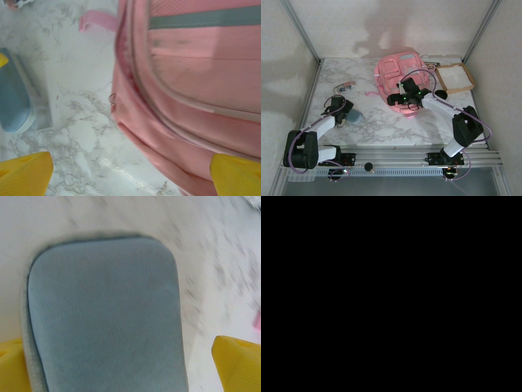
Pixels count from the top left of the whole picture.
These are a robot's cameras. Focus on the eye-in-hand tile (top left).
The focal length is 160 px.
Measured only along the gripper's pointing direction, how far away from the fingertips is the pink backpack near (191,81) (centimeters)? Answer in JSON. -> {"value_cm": 3.8}
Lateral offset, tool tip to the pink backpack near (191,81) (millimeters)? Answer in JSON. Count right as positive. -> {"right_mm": 42}
